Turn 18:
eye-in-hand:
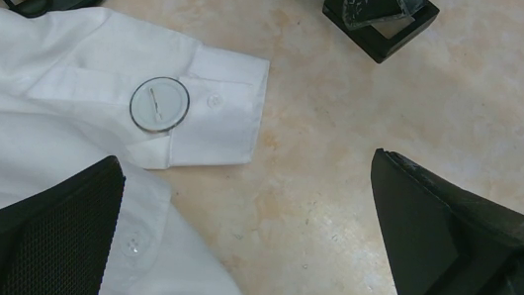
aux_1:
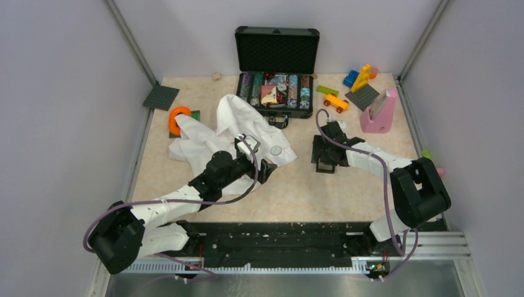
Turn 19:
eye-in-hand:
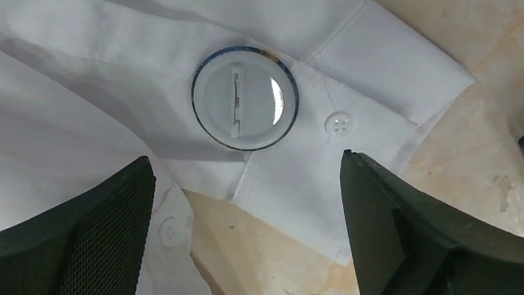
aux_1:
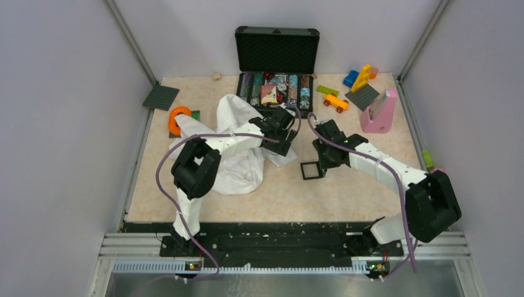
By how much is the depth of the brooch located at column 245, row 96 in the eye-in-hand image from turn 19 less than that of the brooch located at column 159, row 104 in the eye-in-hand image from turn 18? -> 0.137 m.
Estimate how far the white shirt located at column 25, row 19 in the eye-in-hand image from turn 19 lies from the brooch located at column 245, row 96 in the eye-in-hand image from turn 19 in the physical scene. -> Approximately 0.086 m.
